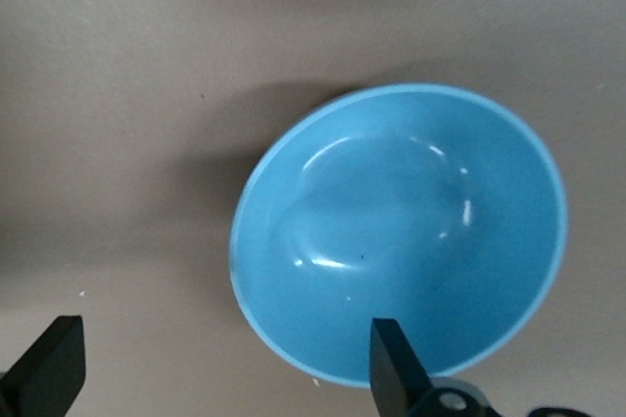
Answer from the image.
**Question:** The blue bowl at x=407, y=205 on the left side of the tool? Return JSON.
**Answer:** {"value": false}

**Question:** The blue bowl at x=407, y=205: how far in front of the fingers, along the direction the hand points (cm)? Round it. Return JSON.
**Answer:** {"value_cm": 8}

